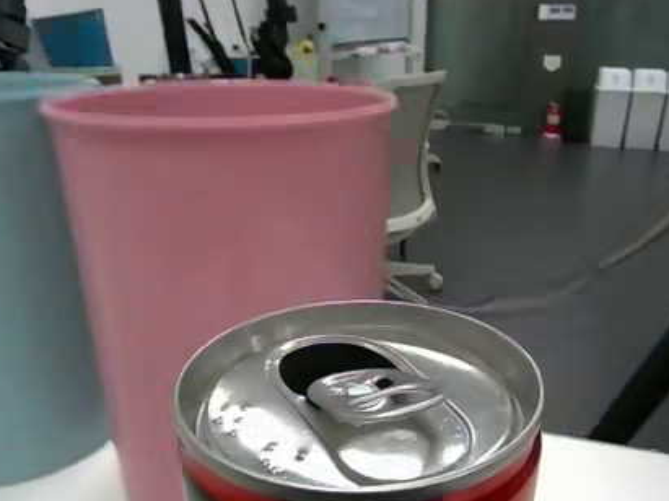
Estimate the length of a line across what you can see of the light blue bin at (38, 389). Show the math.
Physical size ≈ 25.8 cm
Edge pixels: (40, 75), (40, 474)
Apparent size = 474 - 75 = 399 px
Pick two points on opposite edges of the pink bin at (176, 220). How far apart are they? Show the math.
Physical size ≈ 14.0 cm
Edge pixels: (92, 320), (383, 258)
Apparent size = √((383 - 92)² + (320 - 258)²) = 298 px
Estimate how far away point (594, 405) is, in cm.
208.3
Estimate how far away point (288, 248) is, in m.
0.26
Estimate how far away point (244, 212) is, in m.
0.25
